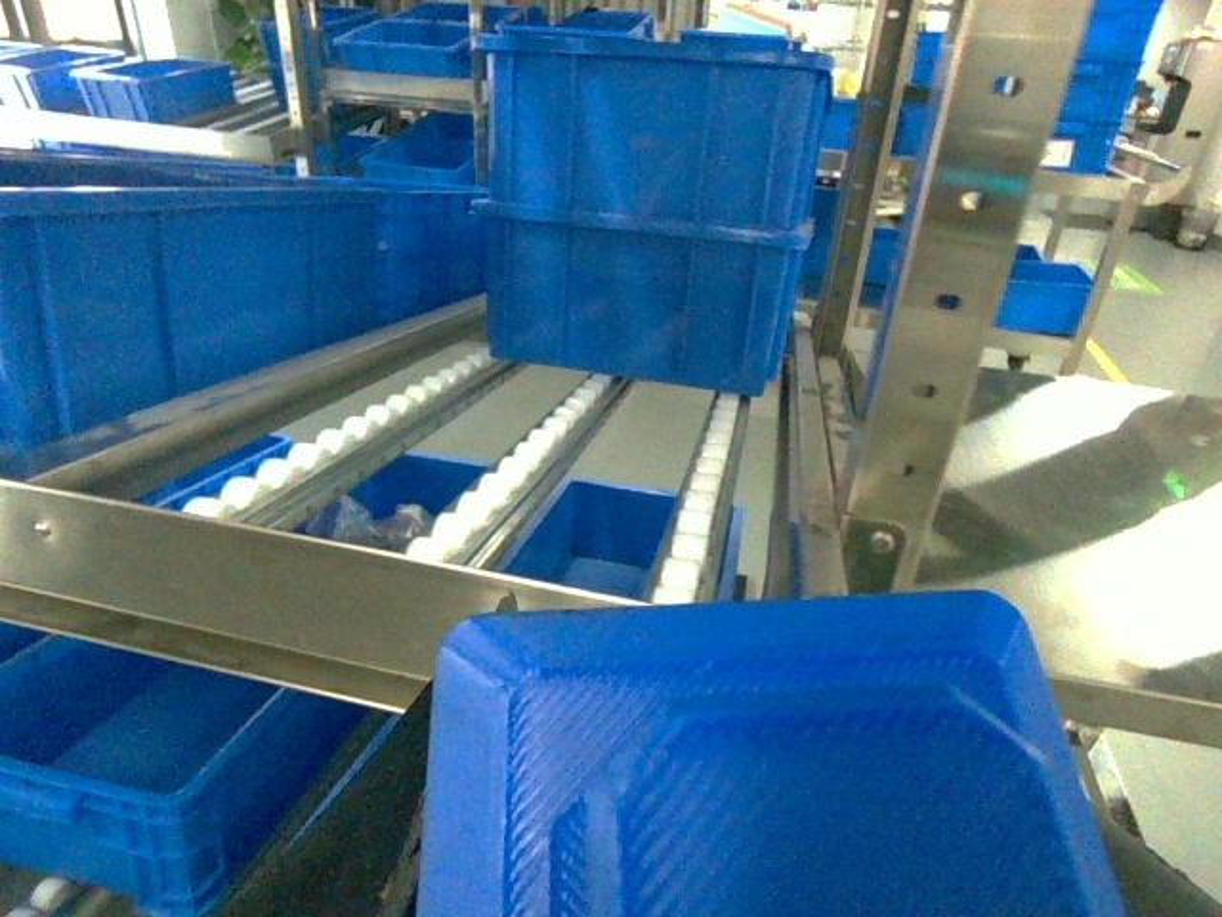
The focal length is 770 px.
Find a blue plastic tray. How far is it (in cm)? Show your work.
Position in the image: (646, 784)
Edge pixels: (430, 754), (1068, 754)
Size in pixels = 1068 − 430 = 638 px
Real size ≈ 5.6 cm
Depth = focal length × real size / size in pixels = 770 × 5.6 / 638 = 6.8 cm
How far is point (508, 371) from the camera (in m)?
0.950
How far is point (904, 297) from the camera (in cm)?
39.8
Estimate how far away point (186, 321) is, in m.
0.608
